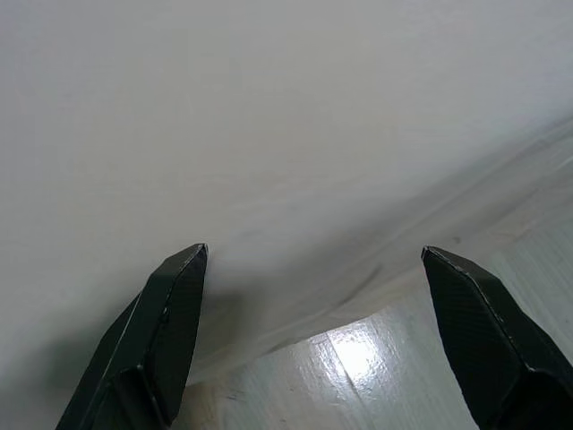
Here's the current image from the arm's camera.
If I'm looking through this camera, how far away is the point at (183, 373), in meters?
~0.084 m.
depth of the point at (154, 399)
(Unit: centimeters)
~7.1 cm.
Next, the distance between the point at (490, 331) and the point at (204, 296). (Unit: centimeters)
~8.4 cm.
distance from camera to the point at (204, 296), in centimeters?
~12.1 cm.
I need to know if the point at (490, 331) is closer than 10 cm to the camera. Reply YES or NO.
YES.
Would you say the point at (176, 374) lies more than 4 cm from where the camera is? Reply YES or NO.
YES.
